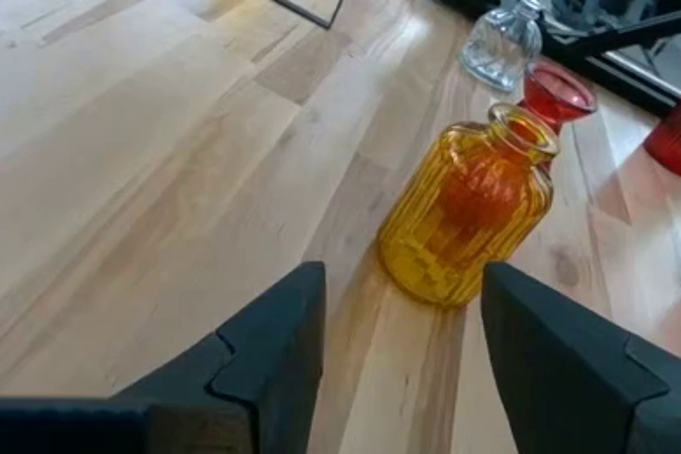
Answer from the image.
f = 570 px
Query: What horizontal-and-vertical displacement aligns the gripper with the red vase at (552, 92)?
Result: 8.5 centimeters right, 0.4 centimeters up
Query: Tell me how far the end effector's fingertips are from the amber vase at (468, 211).
Result: 14.7 centimeters
Query: Along the line the hand is pointing, how far ahead of the fingertips does the red vase at (552, 92) lie?
Result: 18.9 centimeters
